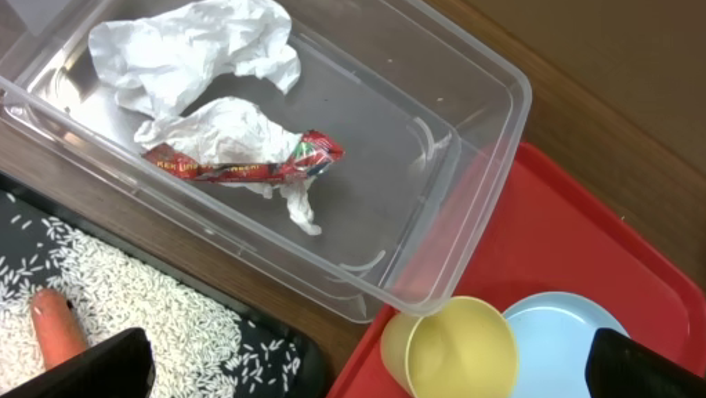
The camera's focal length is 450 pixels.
### Check whether the spot at (236,137) lies at a greater depth than the spot at (368,371). Return a boolean.
False

### Kindly provide the distance between the spot at (40,185) and the spot at (491,188). (in inches) Roughly is fine. Number only.
12

### please estimate depth for the spot at (209,322)
(in inches) Roughly is fine. Number only.
12

### Work out how far the spot at (40,185) is from the camera's viewpoint. (in inches) Roughly is fine. Number only.
12

### how about the spot at (491,188), is it farther than 19 in from the camera
Return a boolean.
False

### How far is the spot at (203,376) from where the picture was taken (inches)? Roughly is fine. Number only.
12

### Distance, the spot at (368,371) to the spot at (209,322) (inches)? Roughly is fine. Number only.
5

### How far is the spot at (648,162) from where the picture was taken (inches)? Roughly is fine. Number only.
18

